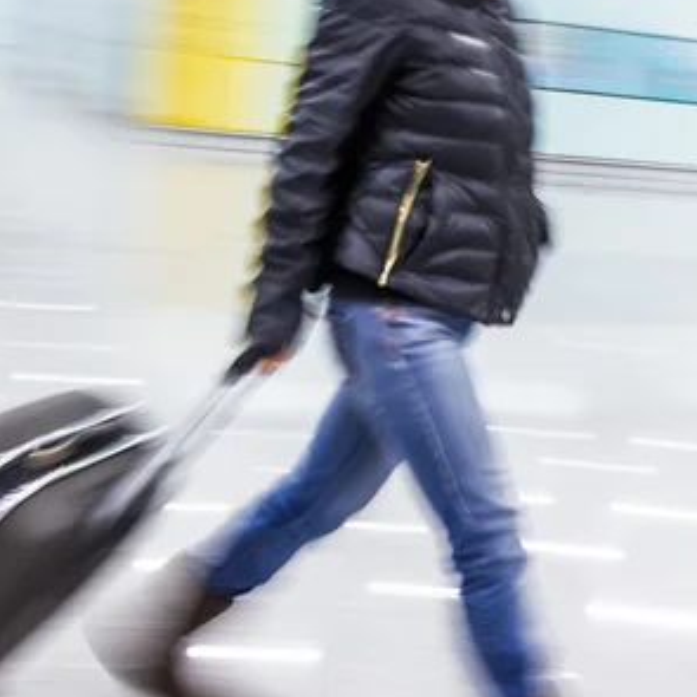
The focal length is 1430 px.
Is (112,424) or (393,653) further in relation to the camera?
(393,653)

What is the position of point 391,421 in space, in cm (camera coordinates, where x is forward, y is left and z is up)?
(232, -7, -12)

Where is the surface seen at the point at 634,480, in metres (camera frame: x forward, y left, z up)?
(4.77, -0.94, -0.43)

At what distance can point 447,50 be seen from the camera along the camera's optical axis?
2.19 m

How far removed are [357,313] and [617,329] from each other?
5465 mm

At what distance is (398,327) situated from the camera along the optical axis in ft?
7.46

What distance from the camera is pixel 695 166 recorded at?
966 inches

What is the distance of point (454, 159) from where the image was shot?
2218mm

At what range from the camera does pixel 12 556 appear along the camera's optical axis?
7.16 ft

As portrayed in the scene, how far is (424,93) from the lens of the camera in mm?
2202

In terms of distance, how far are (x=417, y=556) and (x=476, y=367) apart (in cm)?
253

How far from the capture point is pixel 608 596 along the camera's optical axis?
12.1 ft

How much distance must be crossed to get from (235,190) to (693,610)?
34.3 feet

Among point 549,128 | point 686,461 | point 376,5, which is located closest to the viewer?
point 376,5

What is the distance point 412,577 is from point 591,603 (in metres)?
0.46

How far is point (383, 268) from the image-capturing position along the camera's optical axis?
7.34ft

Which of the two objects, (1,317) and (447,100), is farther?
(1,317)

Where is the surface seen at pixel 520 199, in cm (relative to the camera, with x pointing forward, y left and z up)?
(231, -28, 24)

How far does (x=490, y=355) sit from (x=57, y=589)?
4.44 metres

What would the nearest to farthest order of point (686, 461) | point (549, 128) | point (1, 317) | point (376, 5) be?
point (376, 5), point (686, 461), point (1, 317), point (549, 128)

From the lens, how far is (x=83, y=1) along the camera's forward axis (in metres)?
24.0

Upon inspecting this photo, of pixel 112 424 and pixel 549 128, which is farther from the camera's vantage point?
pixel 549 128

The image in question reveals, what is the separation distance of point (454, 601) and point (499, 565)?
1.08 metres
